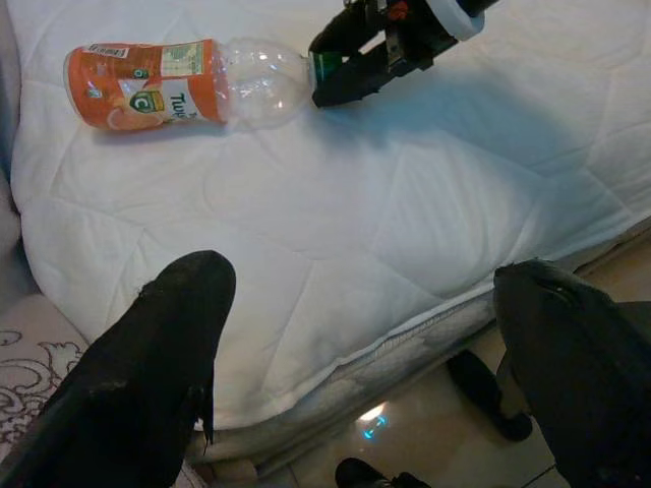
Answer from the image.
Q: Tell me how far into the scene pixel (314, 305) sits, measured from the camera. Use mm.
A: 273 mm
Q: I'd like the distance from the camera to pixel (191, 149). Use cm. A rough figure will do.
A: 29 cm
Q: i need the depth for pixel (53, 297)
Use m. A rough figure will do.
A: 0.27 m
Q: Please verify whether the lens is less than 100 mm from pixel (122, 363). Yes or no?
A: yes
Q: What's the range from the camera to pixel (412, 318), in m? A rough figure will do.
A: 0.31 m
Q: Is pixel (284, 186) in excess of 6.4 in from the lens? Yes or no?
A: yes
